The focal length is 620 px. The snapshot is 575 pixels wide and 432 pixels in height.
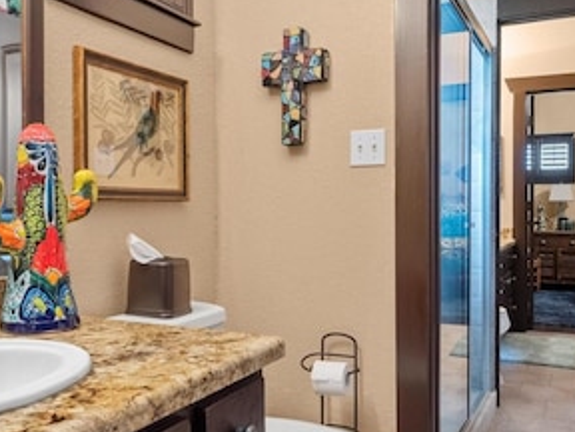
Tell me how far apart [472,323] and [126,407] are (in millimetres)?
2417

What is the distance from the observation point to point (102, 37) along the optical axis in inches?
63.7

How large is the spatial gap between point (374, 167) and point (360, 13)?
1.55 feet

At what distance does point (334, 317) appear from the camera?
1.97 metres

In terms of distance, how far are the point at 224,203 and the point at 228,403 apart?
121 centimetres

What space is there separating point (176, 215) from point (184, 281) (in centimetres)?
32

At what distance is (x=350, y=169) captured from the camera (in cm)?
192

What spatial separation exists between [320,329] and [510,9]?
3.06 metres

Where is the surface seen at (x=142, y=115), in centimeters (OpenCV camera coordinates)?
(-42, -29, 176)

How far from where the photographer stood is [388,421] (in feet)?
6.23

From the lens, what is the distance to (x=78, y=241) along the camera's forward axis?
1548 mm

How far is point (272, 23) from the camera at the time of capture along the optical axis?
201cm

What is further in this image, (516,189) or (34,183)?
(516,189)

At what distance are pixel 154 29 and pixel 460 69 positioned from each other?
141 centimetres

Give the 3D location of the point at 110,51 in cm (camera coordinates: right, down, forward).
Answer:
(-48, -45, 165)

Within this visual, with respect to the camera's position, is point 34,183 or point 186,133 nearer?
point 34,183

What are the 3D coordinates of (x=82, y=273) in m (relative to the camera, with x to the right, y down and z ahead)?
(-0.53, 0.15, 1.56)

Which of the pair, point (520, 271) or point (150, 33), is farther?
point (520, 271)

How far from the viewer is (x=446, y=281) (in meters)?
2.28

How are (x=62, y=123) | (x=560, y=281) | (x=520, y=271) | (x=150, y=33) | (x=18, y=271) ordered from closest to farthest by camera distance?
1. (x=18, y=271)
2. (x=62, y=123)
3. (x=150, y=33)
4. (x=520, y=271)
5. (x=560, y=281)

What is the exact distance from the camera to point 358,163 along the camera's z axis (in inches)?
74.8

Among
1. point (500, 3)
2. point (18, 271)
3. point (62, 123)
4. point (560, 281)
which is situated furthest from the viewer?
point (560, 281)

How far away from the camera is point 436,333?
6.11ft
